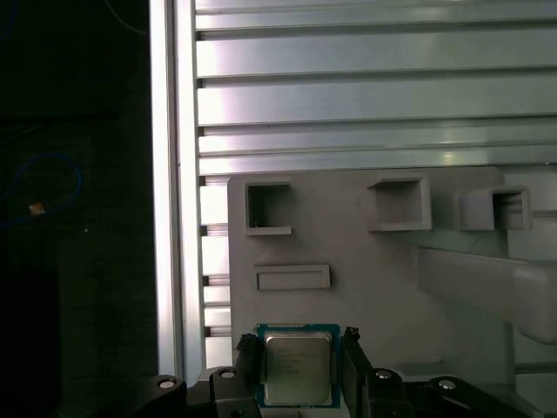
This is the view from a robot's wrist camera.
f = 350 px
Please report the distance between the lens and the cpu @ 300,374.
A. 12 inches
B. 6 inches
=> B
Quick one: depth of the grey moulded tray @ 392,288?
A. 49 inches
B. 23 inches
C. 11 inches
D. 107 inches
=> C
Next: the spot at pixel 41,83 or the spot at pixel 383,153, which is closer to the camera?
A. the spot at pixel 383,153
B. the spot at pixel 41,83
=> A
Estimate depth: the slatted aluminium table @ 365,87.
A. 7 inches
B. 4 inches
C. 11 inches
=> C
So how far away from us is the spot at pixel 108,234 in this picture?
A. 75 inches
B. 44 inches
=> B
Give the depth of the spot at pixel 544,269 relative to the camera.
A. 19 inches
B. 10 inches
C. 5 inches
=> C
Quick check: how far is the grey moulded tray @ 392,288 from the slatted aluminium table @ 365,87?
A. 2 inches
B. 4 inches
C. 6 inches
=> C
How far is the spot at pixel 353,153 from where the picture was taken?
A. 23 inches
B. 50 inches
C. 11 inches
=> C
